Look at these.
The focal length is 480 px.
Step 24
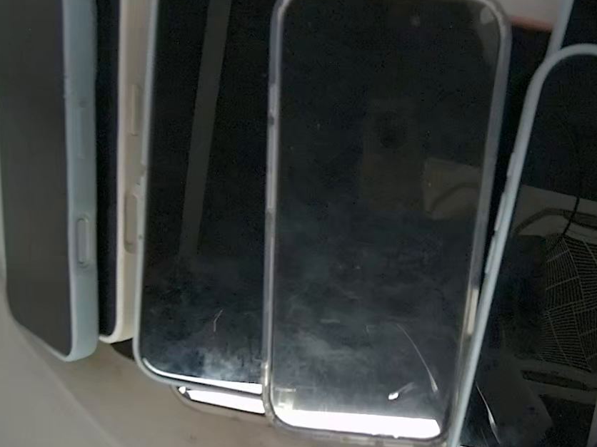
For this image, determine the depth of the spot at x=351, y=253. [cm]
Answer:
17.3 cm
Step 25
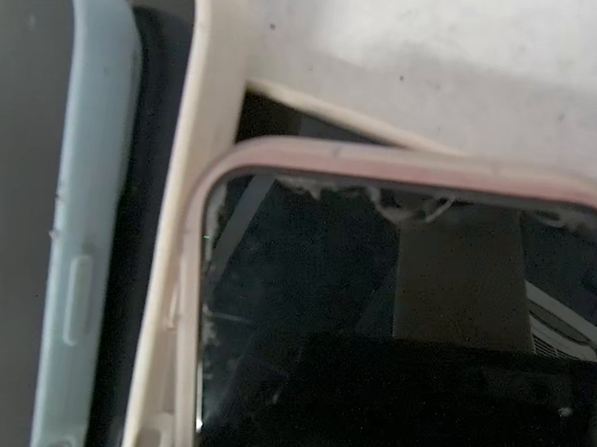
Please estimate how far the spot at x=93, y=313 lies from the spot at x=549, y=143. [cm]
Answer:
9.6 cm
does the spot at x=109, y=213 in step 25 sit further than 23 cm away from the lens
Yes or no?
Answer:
no
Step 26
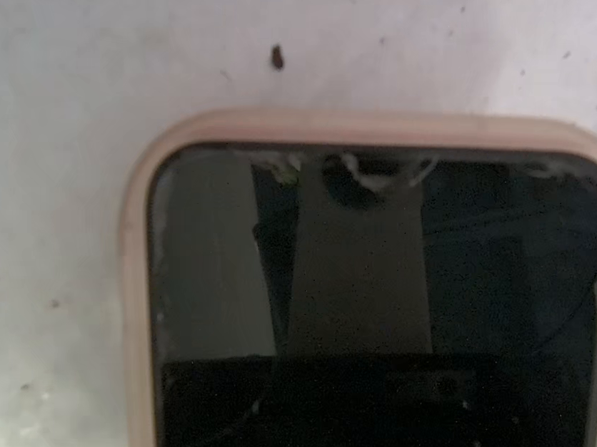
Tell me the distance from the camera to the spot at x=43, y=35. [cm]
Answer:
8.3 cm
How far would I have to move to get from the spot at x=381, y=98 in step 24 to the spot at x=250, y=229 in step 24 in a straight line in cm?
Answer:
6.8 cm
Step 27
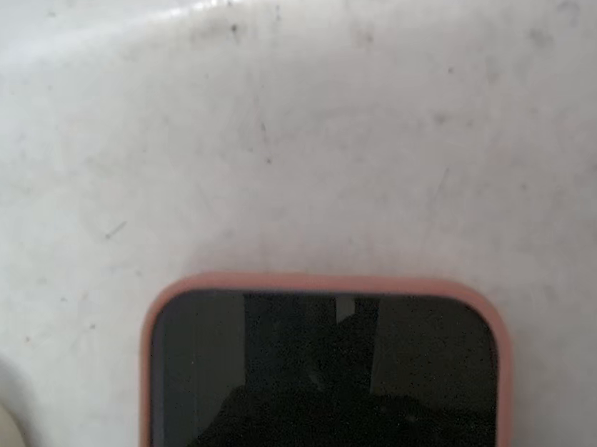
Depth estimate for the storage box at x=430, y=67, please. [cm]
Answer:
9.3 cm
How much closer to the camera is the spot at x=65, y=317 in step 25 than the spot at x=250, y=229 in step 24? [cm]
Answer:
8.7 cm
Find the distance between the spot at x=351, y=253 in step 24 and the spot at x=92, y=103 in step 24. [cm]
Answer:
12.0 cm
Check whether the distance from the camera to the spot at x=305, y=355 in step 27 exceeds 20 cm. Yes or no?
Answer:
no
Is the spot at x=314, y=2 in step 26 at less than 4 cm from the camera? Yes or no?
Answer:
no
